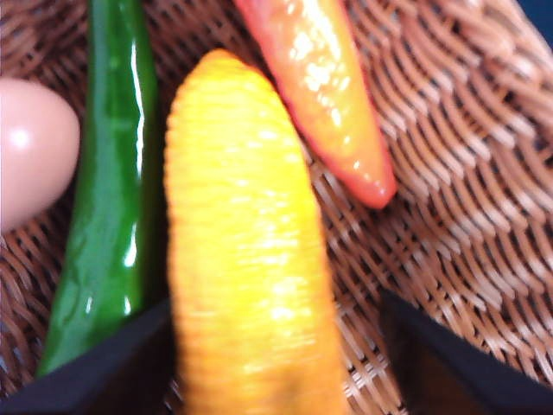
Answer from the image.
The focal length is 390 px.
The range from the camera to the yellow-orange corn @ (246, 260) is 4in.
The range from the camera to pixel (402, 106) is 5in.
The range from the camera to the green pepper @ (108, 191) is 5in.
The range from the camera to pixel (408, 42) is 4in.
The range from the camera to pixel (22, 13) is 6in.
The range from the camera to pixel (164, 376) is 4in.
